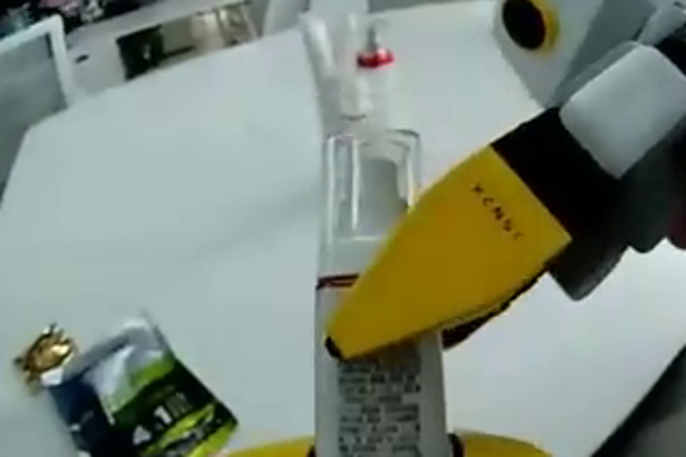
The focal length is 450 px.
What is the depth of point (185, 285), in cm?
37.0
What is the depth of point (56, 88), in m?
0.90
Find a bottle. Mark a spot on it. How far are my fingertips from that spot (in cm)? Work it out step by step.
Where the fingertips would meet: pixel (381, 406), depth ≈ 12.4 cm
Bottle: pixel (385, 455), depth ≈ 8.4 cm
Forward = object depth - fingertip depth = 8.4 - 12.4 = -4.0 cm
Right of the fingertips ≈ 0.2 cm
Down from the fingertips ≈ -0.5 cm
Total distance = sqrt(forward^2 + right^2 + down^2) = sqrt((-4.0)^2 + 0.2^2 + (-0.5)^2) = 4.0 cm
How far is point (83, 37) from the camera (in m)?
2.03
